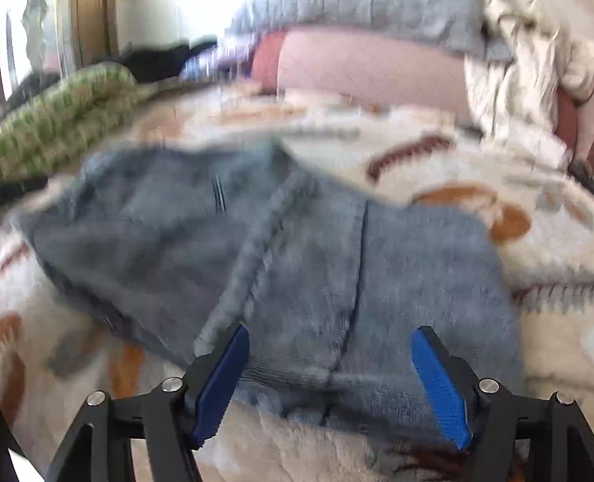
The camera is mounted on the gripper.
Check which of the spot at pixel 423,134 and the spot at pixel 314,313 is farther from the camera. the spot at pixel 423,134
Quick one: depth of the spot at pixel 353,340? about 5.2 inches
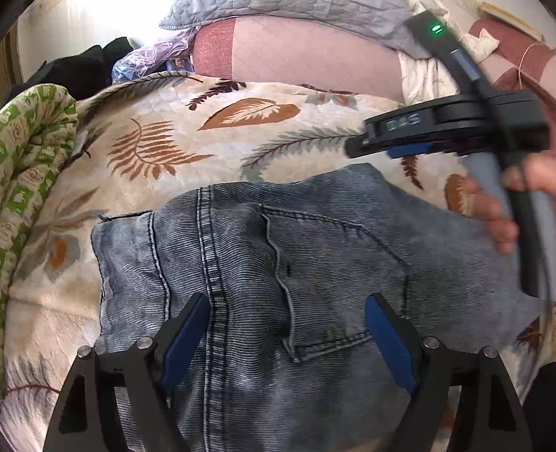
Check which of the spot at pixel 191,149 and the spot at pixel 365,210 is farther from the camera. the spot at pixel 191,149
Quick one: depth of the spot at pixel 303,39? about 15.5 inches
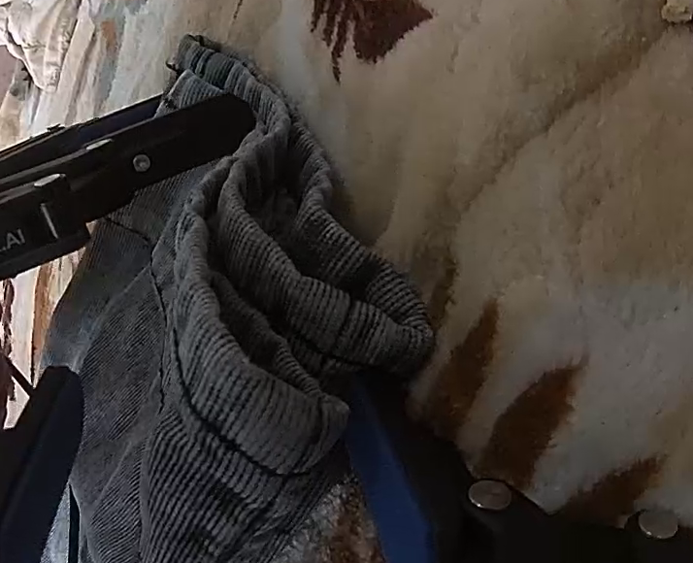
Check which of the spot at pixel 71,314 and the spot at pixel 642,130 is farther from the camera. the spot at pixel 71,314
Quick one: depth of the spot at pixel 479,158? about 3.9 inches
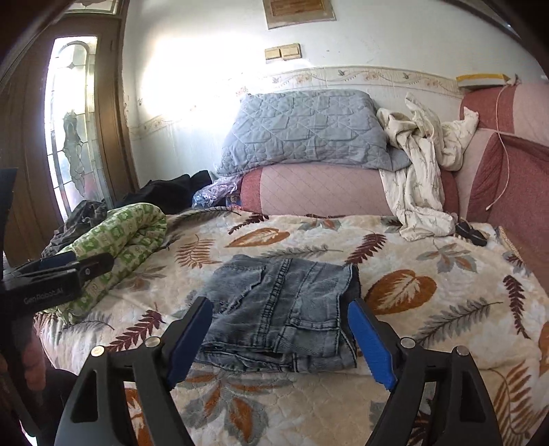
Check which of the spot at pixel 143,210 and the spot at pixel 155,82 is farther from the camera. the spot at pixel 155,82
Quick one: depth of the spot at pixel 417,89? about 23.2 inches
